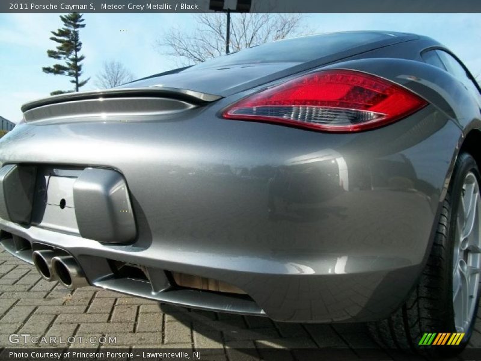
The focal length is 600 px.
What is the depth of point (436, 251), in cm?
201.3
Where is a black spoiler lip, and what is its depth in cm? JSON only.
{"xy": [125, 92], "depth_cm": 206.9}
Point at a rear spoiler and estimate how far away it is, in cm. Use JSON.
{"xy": [115, 104], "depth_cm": 211.3}
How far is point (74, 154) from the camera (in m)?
2.084
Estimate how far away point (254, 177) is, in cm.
181.8
